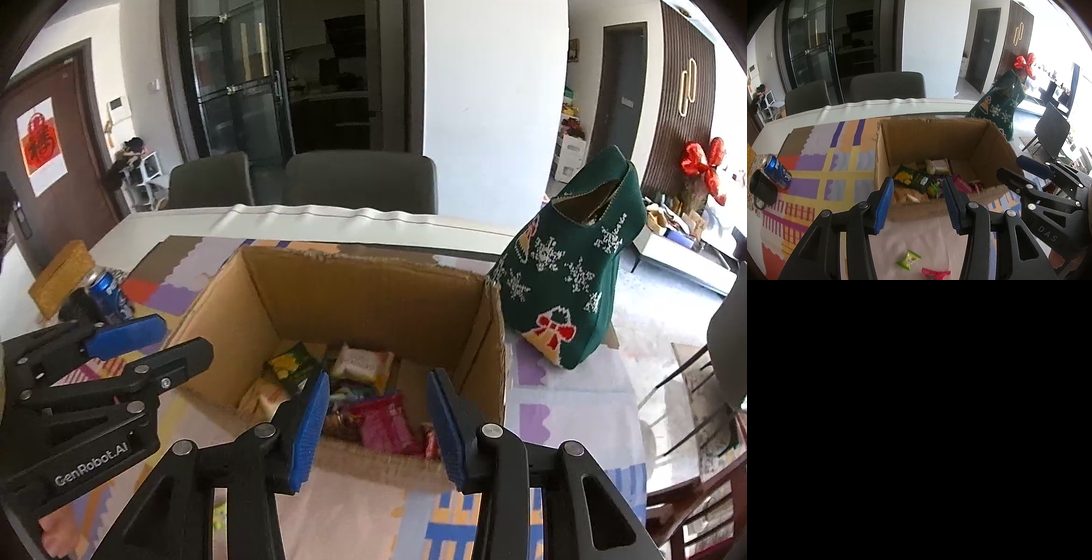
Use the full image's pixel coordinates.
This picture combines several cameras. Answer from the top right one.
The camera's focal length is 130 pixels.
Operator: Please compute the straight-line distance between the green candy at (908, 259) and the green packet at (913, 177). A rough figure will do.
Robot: ~18 centimetres.
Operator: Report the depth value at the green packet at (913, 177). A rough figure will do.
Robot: ~28 centimetres.
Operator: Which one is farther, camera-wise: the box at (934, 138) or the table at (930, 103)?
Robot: The table.
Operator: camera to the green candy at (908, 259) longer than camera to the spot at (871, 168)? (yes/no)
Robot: No.
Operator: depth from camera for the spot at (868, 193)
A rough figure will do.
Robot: ~28 centimetres.
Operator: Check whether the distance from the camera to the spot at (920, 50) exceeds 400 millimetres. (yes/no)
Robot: Yes.
